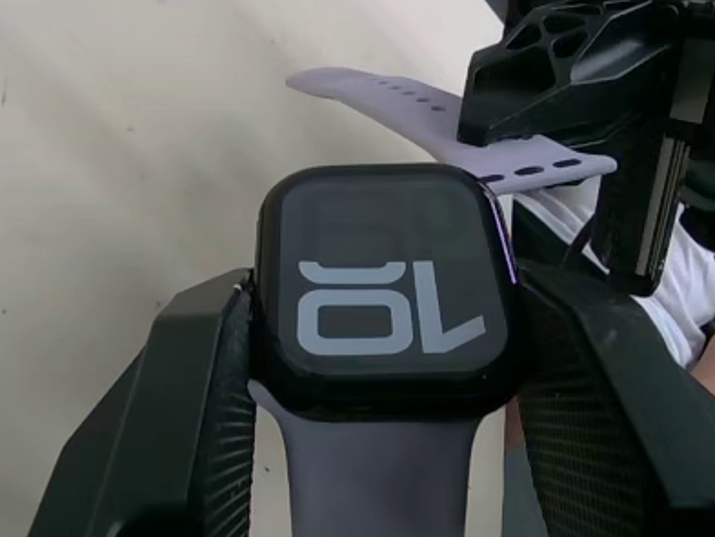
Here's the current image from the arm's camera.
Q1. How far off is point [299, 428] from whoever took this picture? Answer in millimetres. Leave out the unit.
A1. 89

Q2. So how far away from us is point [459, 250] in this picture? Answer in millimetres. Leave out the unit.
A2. 98

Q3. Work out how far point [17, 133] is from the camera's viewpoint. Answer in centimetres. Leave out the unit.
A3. 18.9

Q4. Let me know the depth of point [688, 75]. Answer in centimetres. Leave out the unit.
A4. 16.3

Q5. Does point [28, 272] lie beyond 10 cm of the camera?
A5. Yep.

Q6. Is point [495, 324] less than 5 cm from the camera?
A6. Nope.

